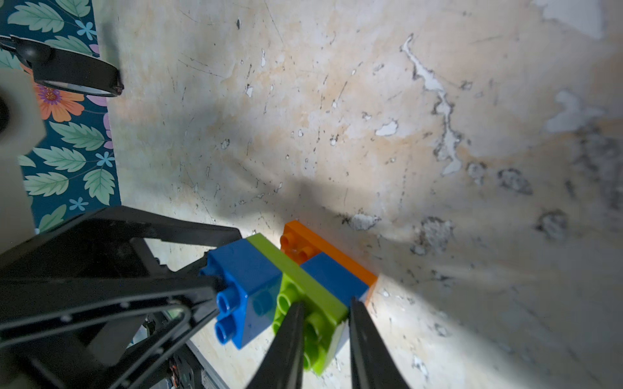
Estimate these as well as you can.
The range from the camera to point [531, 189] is 2.9 in.
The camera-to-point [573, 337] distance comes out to 2.8 in.
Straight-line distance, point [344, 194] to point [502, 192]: 2.6 in.
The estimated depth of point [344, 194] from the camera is 4.6 in.
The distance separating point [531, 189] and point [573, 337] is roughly 1.9 in.
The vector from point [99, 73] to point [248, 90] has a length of 13.9 in.
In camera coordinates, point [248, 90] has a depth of 6.1 in.
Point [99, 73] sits 13.1 in from the camera.
